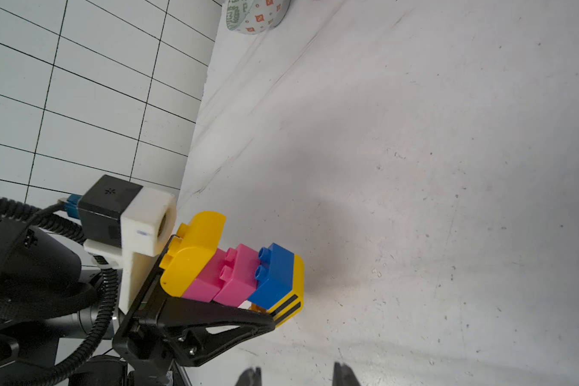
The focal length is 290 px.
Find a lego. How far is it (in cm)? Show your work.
Location: (193, 245)
Opposite edges: (166, 292), (213, 211)
Size in pixels = sqrt((213 - 166)**2 + (292 - 211)**2) = 94 px
True size ~ 6.3 cm
Depth = focal length * true size / size in pixels = 290 * 6.3 / 94 = 19.4 cm
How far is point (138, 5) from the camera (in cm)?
62.2
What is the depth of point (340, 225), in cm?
25.3
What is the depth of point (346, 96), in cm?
27.6
